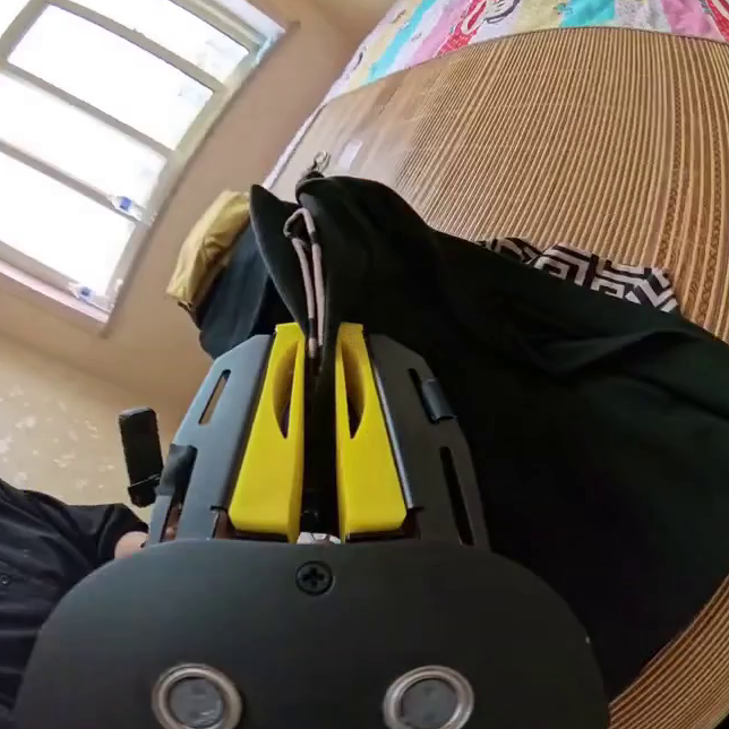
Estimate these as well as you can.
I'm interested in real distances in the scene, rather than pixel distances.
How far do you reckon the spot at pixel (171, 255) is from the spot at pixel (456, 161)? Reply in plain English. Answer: roughly 1420 millimeters
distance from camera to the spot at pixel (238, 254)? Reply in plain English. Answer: About 592 millimeters from the camera.
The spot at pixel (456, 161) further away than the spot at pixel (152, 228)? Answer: no
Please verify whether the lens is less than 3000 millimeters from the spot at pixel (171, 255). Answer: yes
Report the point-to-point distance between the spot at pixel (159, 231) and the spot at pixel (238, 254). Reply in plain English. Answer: I get 1023 millimeters.
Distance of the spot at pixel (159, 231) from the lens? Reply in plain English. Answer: I'd say 1214 millimeters.
